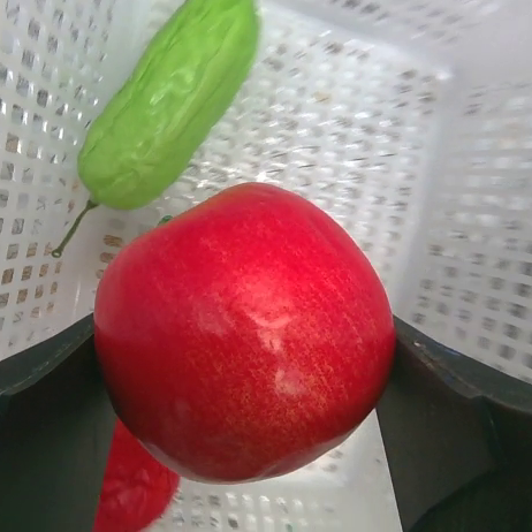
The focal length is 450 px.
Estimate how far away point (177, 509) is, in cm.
27.4
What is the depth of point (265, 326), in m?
0.092
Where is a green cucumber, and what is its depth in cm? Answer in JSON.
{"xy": [168, 95], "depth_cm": 19.7}
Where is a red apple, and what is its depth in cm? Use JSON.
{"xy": [243, 331], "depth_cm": 9.2}
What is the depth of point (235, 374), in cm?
9.1
